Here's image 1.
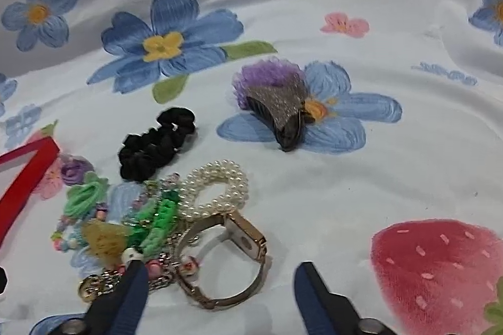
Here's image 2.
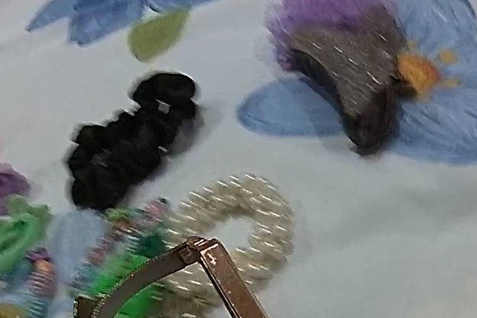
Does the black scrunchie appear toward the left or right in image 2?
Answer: left
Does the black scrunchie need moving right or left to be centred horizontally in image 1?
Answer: right
